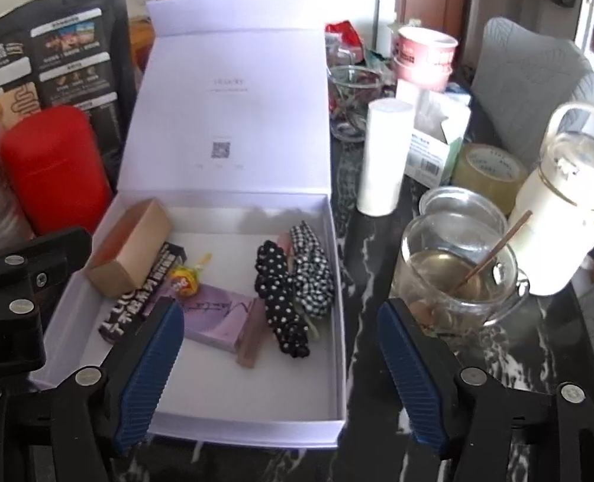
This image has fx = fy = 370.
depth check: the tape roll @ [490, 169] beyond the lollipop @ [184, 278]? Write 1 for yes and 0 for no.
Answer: 1
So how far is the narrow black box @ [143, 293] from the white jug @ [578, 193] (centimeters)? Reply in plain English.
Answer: The narrow black box @ [143, 293] and the white jug @ [578, 193] are 39.3 cm apart.
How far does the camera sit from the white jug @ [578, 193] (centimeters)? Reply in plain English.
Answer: Seen from the camera, the white jug @ [578, 193] lies at a depth of 24.4 cm.
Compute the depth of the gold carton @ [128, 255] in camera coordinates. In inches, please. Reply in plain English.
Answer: Measured from the camera, the gold carton @ [128, 255] is 11.4 in away.
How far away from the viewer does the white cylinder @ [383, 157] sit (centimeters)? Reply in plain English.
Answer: Looking through the camera, the white cylinder @ [383, 157] is about 36.9 cm away.
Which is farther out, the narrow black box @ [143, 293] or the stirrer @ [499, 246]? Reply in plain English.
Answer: Of the narrow black box @ [143, 293] and the stirrer @ [499, 246], the one sitting further away is the narrow black box.
